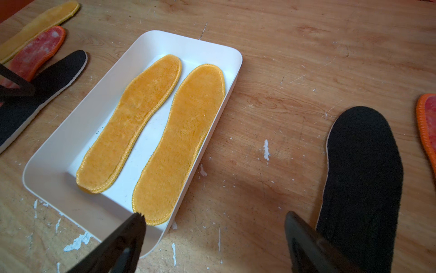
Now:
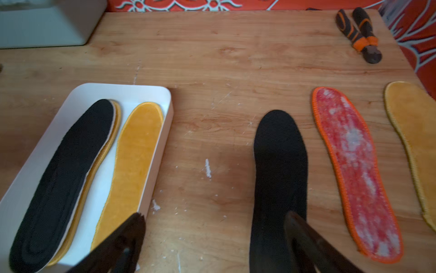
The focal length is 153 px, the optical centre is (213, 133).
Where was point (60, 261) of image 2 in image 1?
[104, 192]
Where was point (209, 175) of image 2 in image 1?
[267, 158]
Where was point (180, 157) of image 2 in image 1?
[236, 130]
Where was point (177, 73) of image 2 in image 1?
[245, 42]
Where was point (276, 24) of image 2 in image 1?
[374, 11]
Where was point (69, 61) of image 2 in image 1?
[139, 12]
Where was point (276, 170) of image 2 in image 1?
[355, 176]
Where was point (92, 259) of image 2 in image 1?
on the gripper
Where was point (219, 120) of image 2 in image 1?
[287, 102]
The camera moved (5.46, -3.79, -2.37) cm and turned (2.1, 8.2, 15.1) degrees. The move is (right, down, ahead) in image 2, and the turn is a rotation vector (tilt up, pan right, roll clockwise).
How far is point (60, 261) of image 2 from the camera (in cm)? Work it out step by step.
Match in image 1: (104, 192)
Lens distortion: small, but non-square pixels can throw off triangulation
Depth by eye: about 20.1 cm
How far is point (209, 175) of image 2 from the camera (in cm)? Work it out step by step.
Match in image 1: (267, 158)
Lens distortion: small
With the camera's turn undone = (267, 158) rotated by (-2.1, -8.2, -15.1) degrees = (249, 151)
Disparity in x = 249 - 209 = 40 px
Pixels from centre = 249 - 213 = 36 px
Depth = (focal length * move right - pixels from centre * move ahead) / disparity = (153 * 5.46 - 36 * (-2.37)) / 40 = (835.38 - (-85.32)) / 40 = 920.7 / 40 = 23.0 cm
